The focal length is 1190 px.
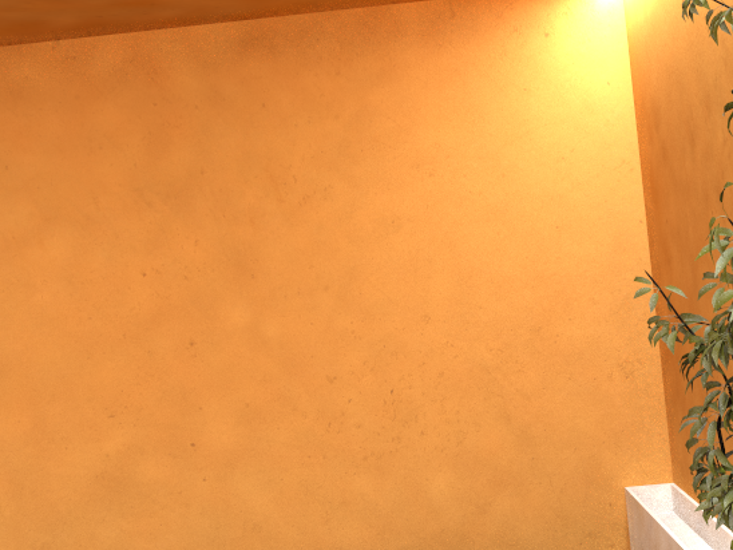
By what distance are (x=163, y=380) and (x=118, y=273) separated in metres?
0.61

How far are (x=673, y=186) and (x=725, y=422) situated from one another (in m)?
2.40

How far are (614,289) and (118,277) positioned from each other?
2577mm

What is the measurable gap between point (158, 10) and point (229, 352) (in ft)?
5.83

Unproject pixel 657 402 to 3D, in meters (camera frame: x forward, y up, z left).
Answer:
(6.11, -0.65, -1.49)

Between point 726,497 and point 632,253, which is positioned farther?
point 632,253

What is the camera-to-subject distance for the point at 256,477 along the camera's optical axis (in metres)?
6.19

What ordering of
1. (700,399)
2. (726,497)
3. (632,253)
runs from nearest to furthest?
(726,497) → (700,399) → (632,253)

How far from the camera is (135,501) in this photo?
20.4 ft

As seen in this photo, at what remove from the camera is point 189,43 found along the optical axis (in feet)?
20.3

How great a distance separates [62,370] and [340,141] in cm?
188

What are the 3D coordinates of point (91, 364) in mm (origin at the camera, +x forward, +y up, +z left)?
(6217, -468, 1438)

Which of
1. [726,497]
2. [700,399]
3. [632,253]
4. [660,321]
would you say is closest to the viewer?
[726,497]

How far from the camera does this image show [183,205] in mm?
6189

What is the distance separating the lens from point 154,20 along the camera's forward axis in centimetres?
597

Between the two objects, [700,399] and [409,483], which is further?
[409,483]

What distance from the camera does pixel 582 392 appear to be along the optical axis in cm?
612

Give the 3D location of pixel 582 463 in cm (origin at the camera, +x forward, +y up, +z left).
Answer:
(612, -97, -111)

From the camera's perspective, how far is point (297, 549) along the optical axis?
618 centimetres

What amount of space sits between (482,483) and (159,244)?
2.08 metres

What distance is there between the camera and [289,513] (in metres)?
6.18

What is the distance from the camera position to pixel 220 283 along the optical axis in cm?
619

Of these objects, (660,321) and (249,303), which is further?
(249,303)
